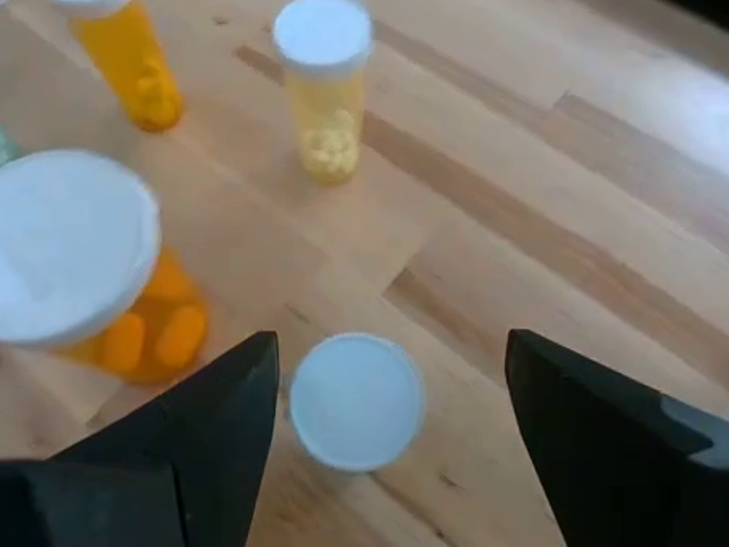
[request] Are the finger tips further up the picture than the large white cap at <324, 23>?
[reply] No.
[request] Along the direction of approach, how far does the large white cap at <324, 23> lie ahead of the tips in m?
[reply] Roughly 0.055 metres.
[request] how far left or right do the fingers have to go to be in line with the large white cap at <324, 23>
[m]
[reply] 0.018 metres left.
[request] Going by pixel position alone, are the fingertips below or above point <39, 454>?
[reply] Above.
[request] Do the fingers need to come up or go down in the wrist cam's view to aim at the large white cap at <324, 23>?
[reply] Up.
